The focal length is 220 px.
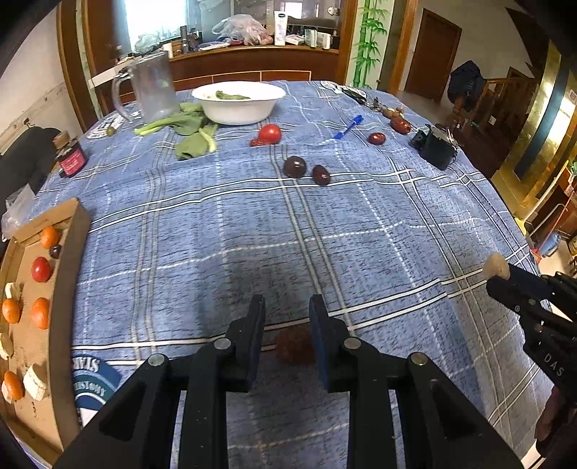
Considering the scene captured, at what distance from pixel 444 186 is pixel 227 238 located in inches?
12.09

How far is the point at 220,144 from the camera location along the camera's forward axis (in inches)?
11.09

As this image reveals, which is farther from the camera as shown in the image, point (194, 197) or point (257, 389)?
point (194, 197)

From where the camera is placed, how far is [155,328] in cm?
14.1

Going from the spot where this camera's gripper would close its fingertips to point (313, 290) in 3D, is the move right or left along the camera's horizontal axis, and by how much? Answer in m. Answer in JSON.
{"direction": "right", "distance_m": 0.021}

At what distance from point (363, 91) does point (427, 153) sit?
326mm

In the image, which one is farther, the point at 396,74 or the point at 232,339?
the point at 396,74

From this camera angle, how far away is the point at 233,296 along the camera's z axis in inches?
6.42

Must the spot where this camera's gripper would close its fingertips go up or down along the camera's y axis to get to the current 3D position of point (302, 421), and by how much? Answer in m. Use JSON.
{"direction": "down", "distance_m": 0.086}

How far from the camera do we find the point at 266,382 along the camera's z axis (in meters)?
0.13

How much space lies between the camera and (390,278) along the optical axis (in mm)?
179

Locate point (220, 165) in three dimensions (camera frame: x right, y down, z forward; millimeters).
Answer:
(-82, -94, 251)

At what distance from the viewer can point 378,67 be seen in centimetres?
75.1

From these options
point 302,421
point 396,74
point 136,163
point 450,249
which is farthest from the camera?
point 396,74

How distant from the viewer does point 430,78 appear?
281.2 centimetres

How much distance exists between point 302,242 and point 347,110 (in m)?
0.34

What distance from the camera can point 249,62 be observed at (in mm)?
643

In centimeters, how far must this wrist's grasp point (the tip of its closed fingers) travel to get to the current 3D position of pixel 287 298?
3.6

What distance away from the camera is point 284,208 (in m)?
0.22

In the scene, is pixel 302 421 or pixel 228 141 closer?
pixel 302 421

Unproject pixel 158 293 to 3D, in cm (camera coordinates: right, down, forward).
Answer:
(-10.7, 4.2, 15.8)

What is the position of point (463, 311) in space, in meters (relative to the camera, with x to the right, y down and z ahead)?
(0.172, 0.068, 0.158)

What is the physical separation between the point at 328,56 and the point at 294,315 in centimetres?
93.6

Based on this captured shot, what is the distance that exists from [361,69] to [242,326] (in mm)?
1161

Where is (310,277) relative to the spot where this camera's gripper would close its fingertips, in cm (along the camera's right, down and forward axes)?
(1.9, -0.6, 4.6)

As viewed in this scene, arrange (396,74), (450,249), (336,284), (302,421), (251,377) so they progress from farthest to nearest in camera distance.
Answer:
1. (396,74)
2. (450,249)
3. (336,284)
4. (302,421)
5. (251,377)

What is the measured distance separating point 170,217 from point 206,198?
44 millimetres
